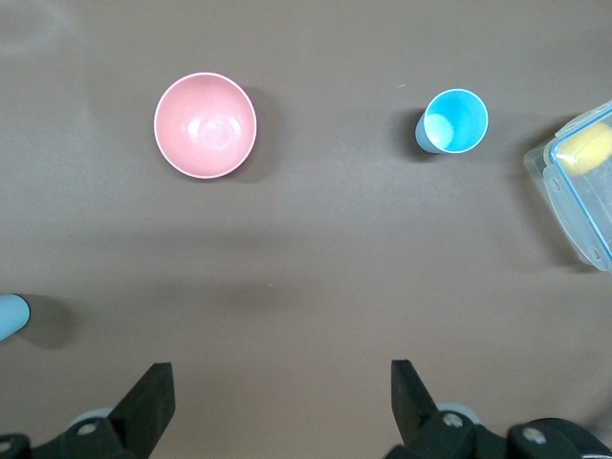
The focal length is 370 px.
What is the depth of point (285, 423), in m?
0.563
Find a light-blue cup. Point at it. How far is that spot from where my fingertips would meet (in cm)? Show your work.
Where the fingertips would meet: at (283, 365), depth ≈ 16.4 cm
Light-blue cup: at (453, 123), depth ≈ 50.7 cm
Ahead = object depth - fingertip depth = 50.7 - 16.4 = 34.3 cm
Right of the fingertips ≈ 21.1 cm
Down from the fingertips ≈ -20.7 cm
Distance = √(ahead² + right² + down²) = √(34.3² + 21.1² + (-20.7)²) = 45.3 cm
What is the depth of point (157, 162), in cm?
53.4
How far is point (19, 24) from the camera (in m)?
0.522
